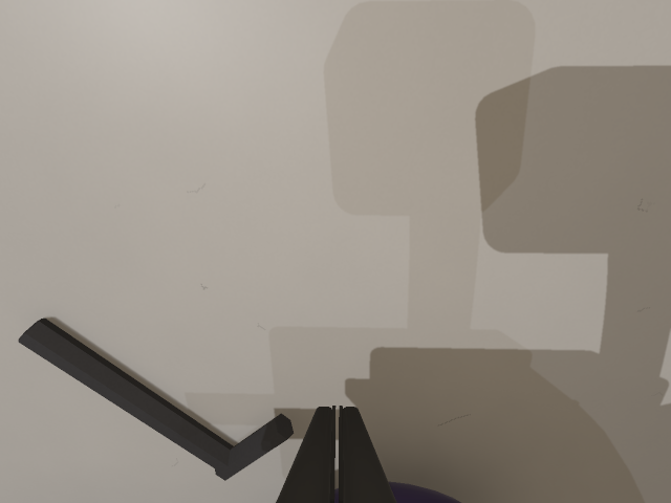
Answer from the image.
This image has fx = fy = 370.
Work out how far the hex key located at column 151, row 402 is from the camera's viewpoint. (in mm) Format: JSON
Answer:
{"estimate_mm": 110}
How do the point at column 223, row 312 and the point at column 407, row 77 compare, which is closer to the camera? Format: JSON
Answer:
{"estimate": "point at column 407, row 77"}
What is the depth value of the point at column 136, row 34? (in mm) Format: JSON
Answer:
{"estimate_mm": 74}
